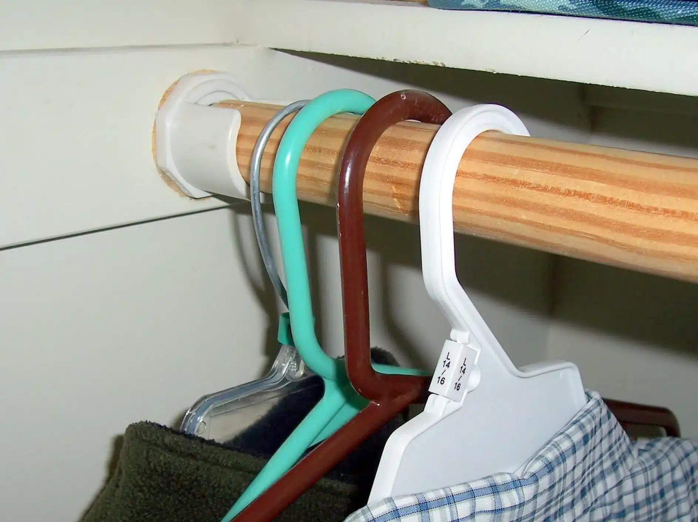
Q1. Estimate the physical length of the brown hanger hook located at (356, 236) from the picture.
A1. I'd say 10.3 centimeters.

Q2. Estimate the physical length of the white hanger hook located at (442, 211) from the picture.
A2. I'd say 7.4 centimeters.

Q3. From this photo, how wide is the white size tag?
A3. My estimate is 1.2 centimeters.

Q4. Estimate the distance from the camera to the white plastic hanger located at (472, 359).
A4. The depth is 35.8 centimeters.

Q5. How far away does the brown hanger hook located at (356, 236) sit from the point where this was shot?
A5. About 35.9 centimeters from the camera.

